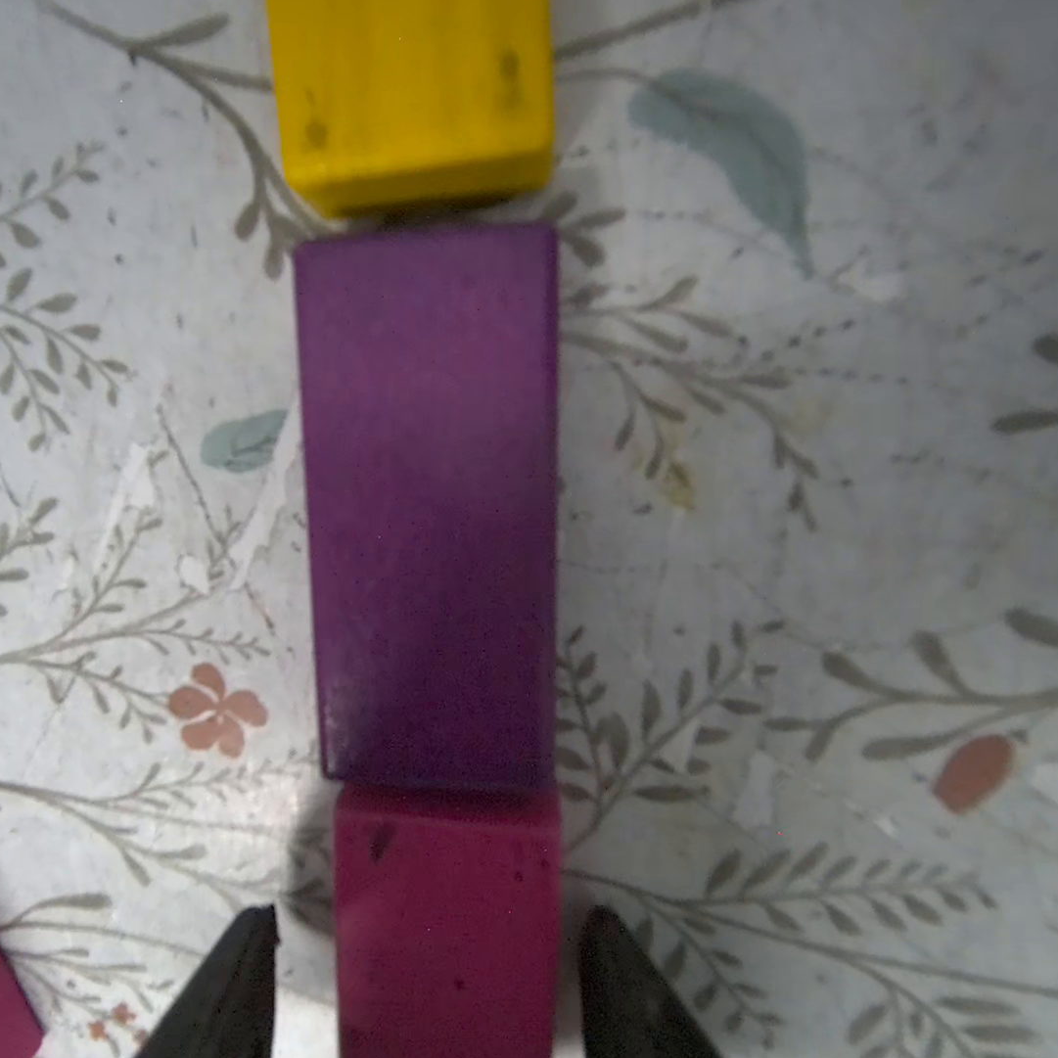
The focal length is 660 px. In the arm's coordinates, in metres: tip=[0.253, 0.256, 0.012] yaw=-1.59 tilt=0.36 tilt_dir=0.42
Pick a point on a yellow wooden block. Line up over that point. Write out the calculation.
Yellow wooden block: at (413, 99)
Spot straight below the gripper: (436, 948)
Gap right in the picture ≈ -0.001 m
Gap up in the picture ≈ 0.098 m
Picture right, in the arm's axes = (cos(yaw), sin(yaw)) = (cos(-1.59), sin(-1.59)) = (-0.019, -1.000)
Picture up, in the arm's axes = (-sin(yaw), cos(yaw)) = (1.000, -0.019)
Move = gap right * picture right + gap up * picture up = -0.001 * (-0.019, -1.000) + 0.098 * (1.000, -0.019) = (0.098, -0.001) m
New position = tip + move = (0.253, 0.256) + (0.098, -0.001) = (0.351, 0.255) m
Distance to move = sqrt(0.098^2 + (-0.001)^2) = 0.098 m
Lined up already (within 0.02 m)? 0.098 >= 0.02, so no
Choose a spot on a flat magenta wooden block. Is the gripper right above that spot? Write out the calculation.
Flat magenta wooden block: at (448, 962)
Spot straight below the gripper: (436, 948)
Gap right in the picture ≈ 0.003 m
Gap up in the picture ≈ 0.007 m (measured parallel to the ground, though from here the point appears below the landing spot)
Picture right, in the arm's axes = (cos(yaw), sin(yaw)) = (cos(-1.59), sin(-1.59)) = (-0.019, -1.000)
Picture up, in the arm's axes = (-sin(yaw), cos(yaw)) = (1.000, -0.019)
Move = gap right * picture right + gap up * picture up = 0.003 * (-0.019, -1.000) + 0.007 * (1.000, -0.019) = (0.007, -0.003) m
New position = tip + move = (0.253, 0.256) + (0.007, -0.003) = (0.260, 0.253) m
Distance to move = sqrt(0.007^2 + (-0.003)^2) = 0.008 m
Lined up (within 0.02 m)? 0.008 < 0.02, so yes
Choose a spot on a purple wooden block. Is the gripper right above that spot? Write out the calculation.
Purple wooden block: at (428, 505)
Spot straight below the gripper: (436, 948)
Gap right in the picture ≈ 0.001 m
Gap up in the picture ≈ 0.060 m
Picture right, in the arm's axes = (cos(yaw), sin(yaw)) = (cos(-1.59), sin(-1.59)) = (-0.019, -1.000)
Picture up, in the arm's axes = (-sin(yaw), cos(yaw)) = (1.000, -0.019)
Move = gap right * picture right + gap up * picture up = 0.001 * (-0.019, -1.000) + 0.060 * (1.000, -0.019) = (0.060, -0.002) m
New position = tip + move = (0.253, 0.256) + (0.060, -0.002) = (0.313, 0.254) m
Distance to move = sqrt(0.060^2 + (-0.002)^2) = 0.060 m
Lined up (within 0.02 m)? 0.060 >= 0.02, so no
